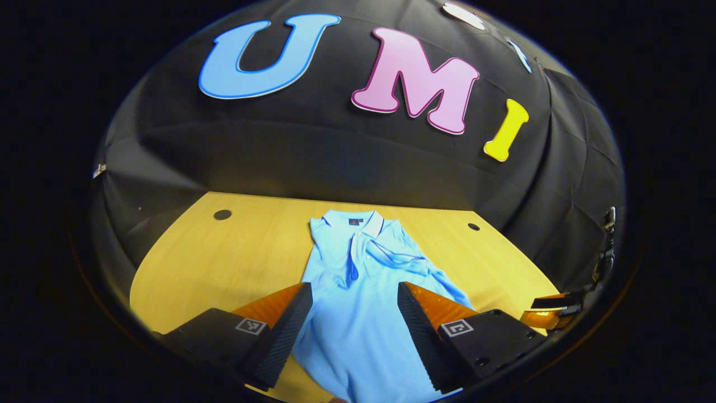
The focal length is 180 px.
Between the spot at pixel (x=286, y=280) and the spot at pixel (x=288, y=249), the object deeper in the scene is the spot at pixel (x=288, y=249).
The estimated distance from the light blue shirt at (x=364, y=290) to the wooden desk at (x=245, y=252) is 9.5 in.
Seen from the camera, of the spot at pixel (x=363, y=194) and the light blue shirt at (x=364, y=290) the further one is the spot at pixel (x=363, y=194).
In this image, the depth of the spot at pixel (x=413, y=113) is roughly 14.8 in.
How much farther the spot at pixel (x=451, y=260) is than the spot at pixel (x=317, y=289) from the camera: 5.0 in.
The wooden desk at (x=245, y=252) lies at roughly 11.6 in from the camera.
From the viewpoint of this photo, the spot at pixel (x=338, y=243) is 14.4 in away.
